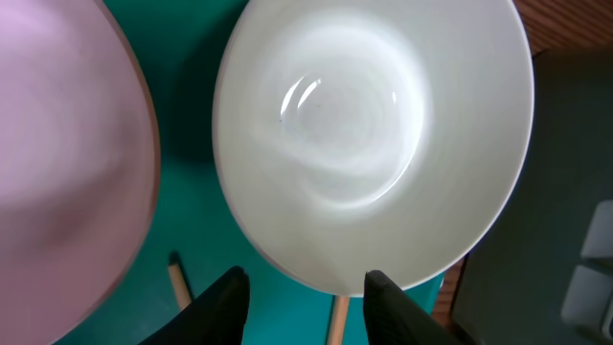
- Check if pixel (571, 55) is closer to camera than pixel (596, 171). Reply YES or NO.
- NO
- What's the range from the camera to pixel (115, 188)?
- Roughly 12 centimetres.
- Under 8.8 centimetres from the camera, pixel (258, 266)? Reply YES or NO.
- NO
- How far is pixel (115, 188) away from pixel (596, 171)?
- 21 centimetres
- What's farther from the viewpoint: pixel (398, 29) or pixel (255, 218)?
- Pixel (398, 29) is deeper.
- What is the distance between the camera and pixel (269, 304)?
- I'd estimate 15 centimetres.
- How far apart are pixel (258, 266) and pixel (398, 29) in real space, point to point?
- Just about 12 centimetres.
